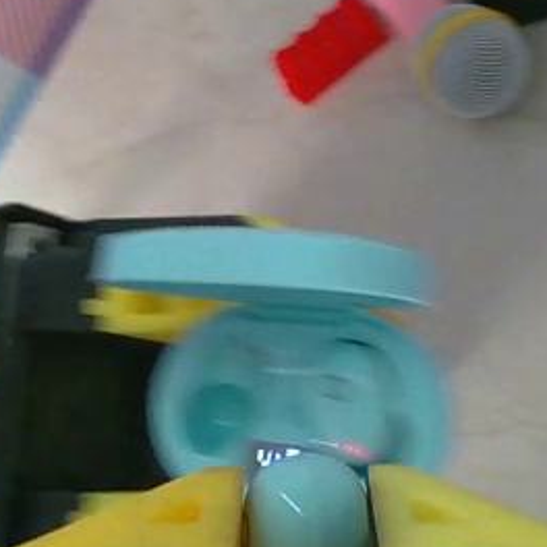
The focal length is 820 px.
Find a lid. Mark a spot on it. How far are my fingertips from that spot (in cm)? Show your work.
Where the fingertips would meet: at (305, 510), depth ≈ 9.3 cm
Lid: at (295, 268), depth ≈ 12.3 cm
Ahead = object depth − fingertip depth = 12.3 − 9.3 = 3.0 cm
Right of the fingertips ≈ -0.1 cm
Down from the fingertips ≈ -2.5 cm
Total distance = √(ahead² + right² + down²) = √(3.0² + (-0.1)² + (-2.5)²) = 3.9 cm
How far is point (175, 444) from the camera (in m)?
0.160
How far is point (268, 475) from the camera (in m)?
0.084
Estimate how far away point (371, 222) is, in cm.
42.6
